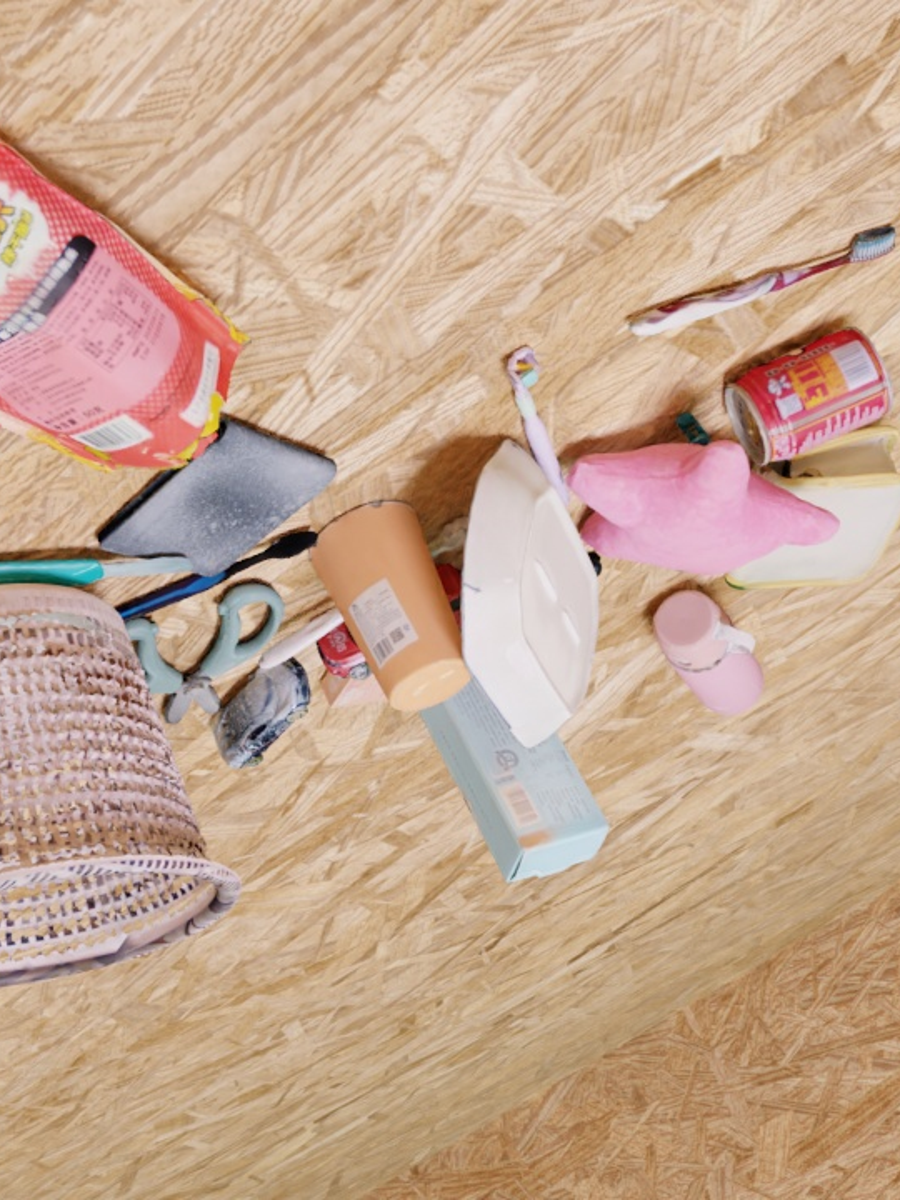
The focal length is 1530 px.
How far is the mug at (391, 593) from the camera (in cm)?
99.8
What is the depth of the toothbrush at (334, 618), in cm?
106.4
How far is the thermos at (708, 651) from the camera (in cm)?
135.3
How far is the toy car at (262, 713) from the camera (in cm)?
112.8
